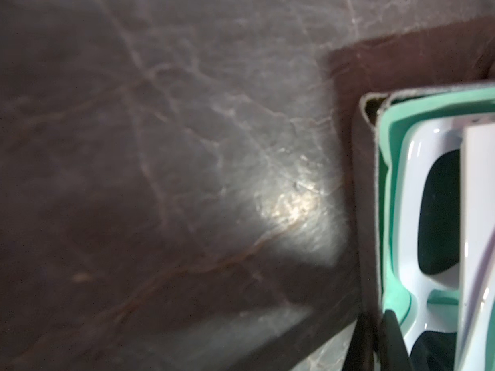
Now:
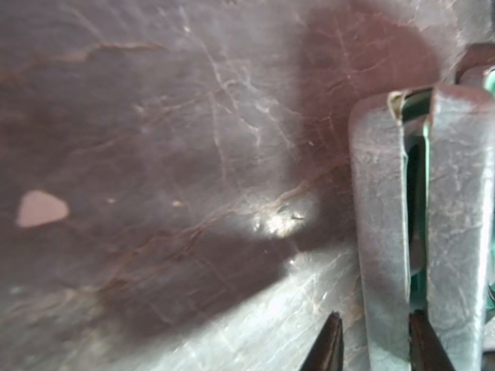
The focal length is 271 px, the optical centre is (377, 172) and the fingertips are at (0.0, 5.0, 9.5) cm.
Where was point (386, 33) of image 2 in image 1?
out of view
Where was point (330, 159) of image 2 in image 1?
[332, 176]
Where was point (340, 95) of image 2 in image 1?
[345, 84]
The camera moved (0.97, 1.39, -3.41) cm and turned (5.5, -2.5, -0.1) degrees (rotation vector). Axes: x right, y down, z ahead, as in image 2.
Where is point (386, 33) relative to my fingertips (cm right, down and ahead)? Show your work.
Same point in image 1: out of view, so can't triangulate
Estimated depth: about 11.6 cm
Right of the camera: about 0.4 cm
Down from the camera: about -5.6 cm
From the fingertips = (right, down, depth) - fingertips = (0.4, -5.6, 11.6) - (0.0, 5.0, 9.5) = (0.4, -10.6, 2.1) cm
Between the fingers? no
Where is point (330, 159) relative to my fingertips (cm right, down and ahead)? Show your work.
Same point in image 1: (332, 176)
Lens distortion: small
Corrected for the turn = (332, 176) rotated by (-5.5, 2.5, 0.1) degrees = (344, 202)
Disparity in y = 202 - 159 = 43 px
Pixels from centre = 202 - 172 = 30 px
Depth = (focal length * move down - pixels from centre * move ahead) / disparity = (271 * 1.39 - 30 * (-3.41)) / 43 = (376.69 - (-102.3)) / 43 = 478.99 / 43 = 11.1 cm
Right of the camera = (x - centre x) * depth / focal length = (330 - 377) * 11.1 / 271 = -1.9 cm
Down from the camera = (y - centre y) * depth / focal length = (159 - 172) * 11.1 / 271 = -0.5 cm
From the fingertips = (right, down, depth) - fingertips = (-1.9, -0.5, 11.1) - (0.0, 5.0, 9.5) = (-1.9, -5.5, 1.6) cm
Between the fingers? no
